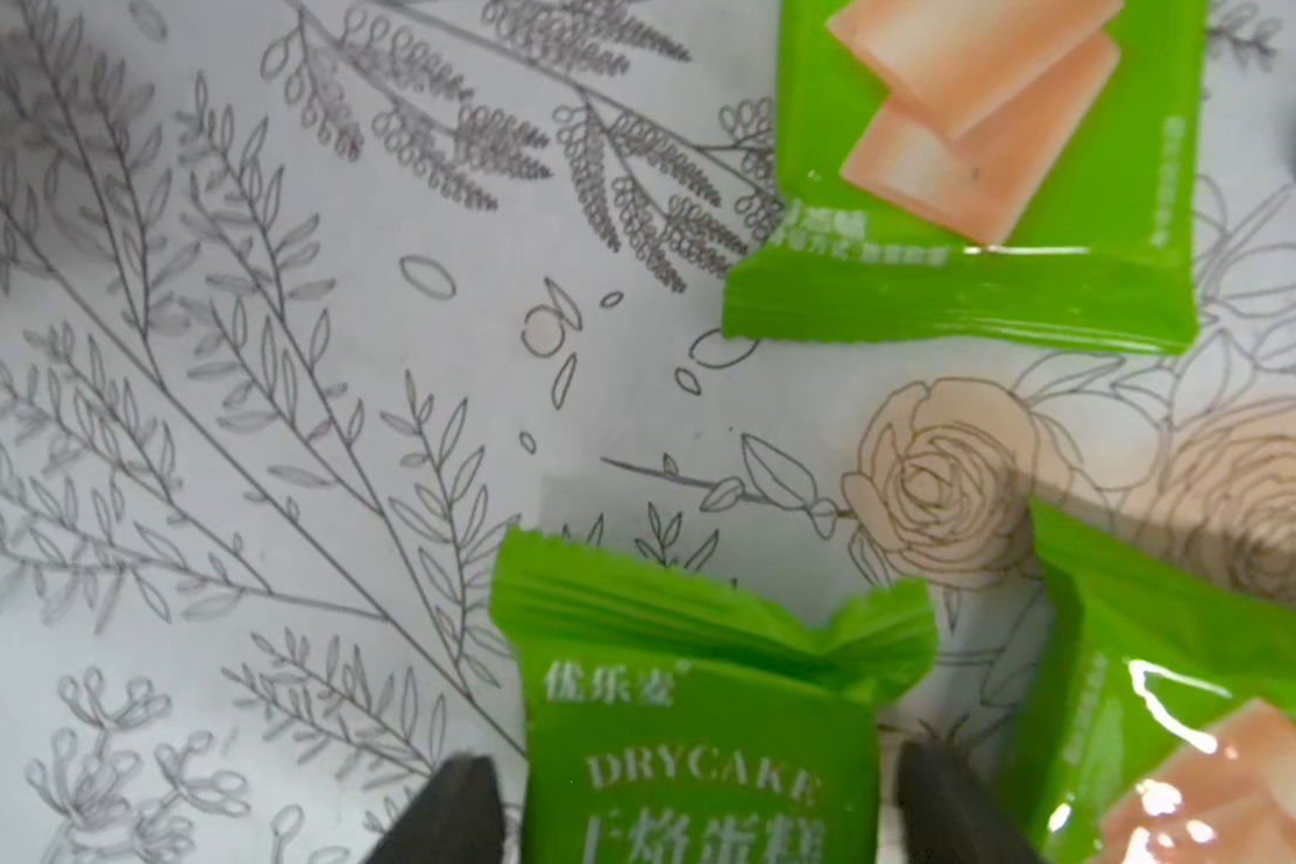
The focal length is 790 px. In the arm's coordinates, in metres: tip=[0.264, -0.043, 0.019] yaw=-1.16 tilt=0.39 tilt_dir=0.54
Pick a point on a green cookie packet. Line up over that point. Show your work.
Green cookie packet: at (679, 857)
Going straight down, the gripper lands at: (688, 785)
Error right in the image ~ -0.001 m
Error up in the image ~ -0.002 m
Image right, in the arm's axes = (cos(yaw), sin(yaw)) = (cos(-1.16), sin(-1.16)) = (0.399, -0.917)
Image up, in the arm's axes = (-sin(yaw), cos(yaw)) = (0.917, 0.399)
Move = error right * image right + error up * image up = -0.001 * (0.399, -0.917) + (-0.002) * (0.917, 0.399) = (-0.002, 0.000) m
Goal = tip + move = (0.264, -0.043) + (-0.002, 0.000) = (0.262, -0.043) m
Distance to move = sqrt((-0.002)**2 + 0.000**2) = 0.002 m
Lined up before the move (within 0.02 m)? 0.002 < 0.02, so yes
